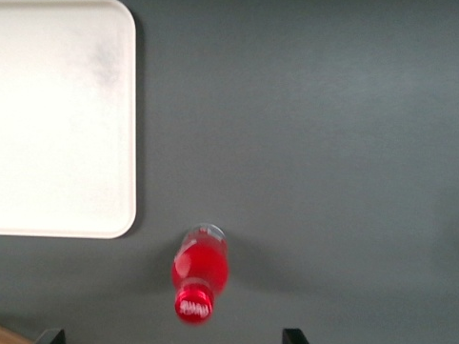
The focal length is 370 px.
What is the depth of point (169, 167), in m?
0.418
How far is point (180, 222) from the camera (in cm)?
42.5
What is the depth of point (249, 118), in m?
0.408
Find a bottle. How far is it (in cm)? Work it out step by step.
Pixel: (200, 267)
Opposite edges: (171, 273), (228, 273)
Apparent size = 228 - 171 = 57 px
Actual size ≈ 4.7 cm
Distance from the camera = focal length · actual size / apparent size = 370 · 4.7 / 57 = 30.5 cm
